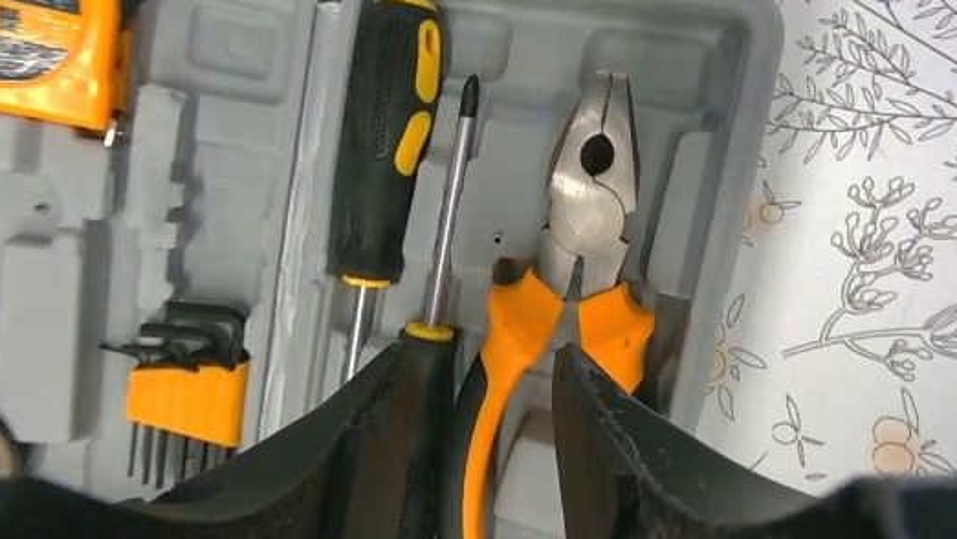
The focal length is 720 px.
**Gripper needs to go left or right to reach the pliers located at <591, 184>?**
right

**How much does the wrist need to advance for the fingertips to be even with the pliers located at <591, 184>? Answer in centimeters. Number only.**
6.0

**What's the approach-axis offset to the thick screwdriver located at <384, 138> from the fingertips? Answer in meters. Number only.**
0.077

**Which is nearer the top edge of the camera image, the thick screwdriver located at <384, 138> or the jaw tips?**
The thick screwdriver located at <384, 138>

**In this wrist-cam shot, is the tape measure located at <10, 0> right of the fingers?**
No

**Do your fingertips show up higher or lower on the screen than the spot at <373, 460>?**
Higher

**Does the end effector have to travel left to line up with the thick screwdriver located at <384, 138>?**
Yes

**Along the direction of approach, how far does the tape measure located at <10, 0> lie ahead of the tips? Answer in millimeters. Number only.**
93

